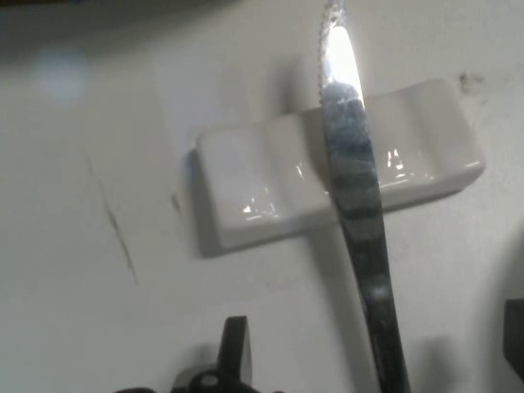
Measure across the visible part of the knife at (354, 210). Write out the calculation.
True size: about 1.5 cm
Edges: (338, 213), (381, 206)
Apparent size = sqrt((381 - 338)^2 + (213 - 206)^2) = 44 px
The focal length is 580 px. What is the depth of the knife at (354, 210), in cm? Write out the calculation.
Distance from the camera = focal length * true size / apparent size = 580 * 1.5 / 44 = 19.8 cm
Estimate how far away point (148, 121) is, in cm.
23.4
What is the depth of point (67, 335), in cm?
21.0
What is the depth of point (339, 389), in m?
0.213
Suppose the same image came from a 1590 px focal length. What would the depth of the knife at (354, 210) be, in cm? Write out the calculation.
Distance from the camera = focal length * true size / apparent size = 1590 * 1.5 / 44 = 54.2 cm
